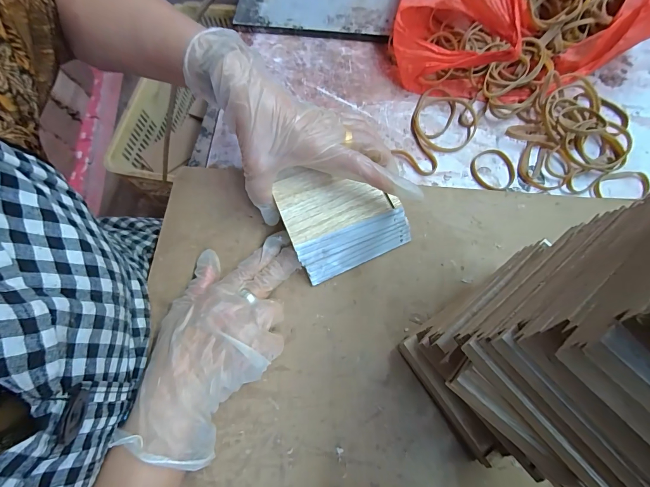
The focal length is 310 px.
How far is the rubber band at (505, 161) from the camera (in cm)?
33.8
